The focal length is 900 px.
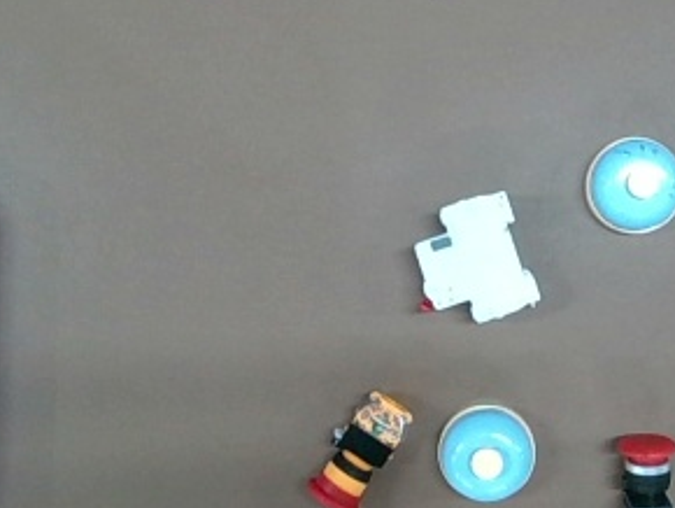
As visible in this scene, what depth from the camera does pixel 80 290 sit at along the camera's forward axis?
643 mm

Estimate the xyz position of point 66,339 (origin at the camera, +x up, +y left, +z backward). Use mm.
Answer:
(-57, 179, -644)

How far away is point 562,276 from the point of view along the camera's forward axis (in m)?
0.589

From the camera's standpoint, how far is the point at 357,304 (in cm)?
61.2

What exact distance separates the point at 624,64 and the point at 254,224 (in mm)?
271

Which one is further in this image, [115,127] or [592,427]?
[115,127]

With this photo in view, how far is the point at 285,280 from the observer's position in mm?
620

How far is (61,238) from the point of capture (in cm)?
64.5

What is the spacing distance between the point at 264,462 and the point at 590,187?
284 millimetres

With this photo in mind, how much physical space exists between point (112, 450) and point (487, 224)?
0.969ft

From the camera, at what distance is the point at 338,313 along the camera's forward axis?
24.18 inches

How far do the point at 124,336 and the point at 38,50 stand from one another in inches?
7.98

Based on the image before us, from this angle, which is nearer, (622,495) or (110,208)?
(622,495)

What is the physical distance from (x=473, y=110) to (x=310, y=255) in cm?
14.6

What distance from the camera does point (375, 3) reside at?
60.8cm

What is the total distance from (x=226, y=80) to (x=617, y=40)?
26.5 cm

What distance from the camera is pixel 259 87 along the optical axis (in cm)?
62.2

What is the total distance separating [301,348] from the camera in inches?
24.35

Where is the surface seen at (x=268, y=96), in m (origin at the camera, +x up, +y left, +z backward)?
(0.106, 0.044, -0.621)

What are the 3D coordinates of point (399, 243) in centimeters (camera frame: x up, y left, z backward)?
(0.7, -4.2, -60.7)
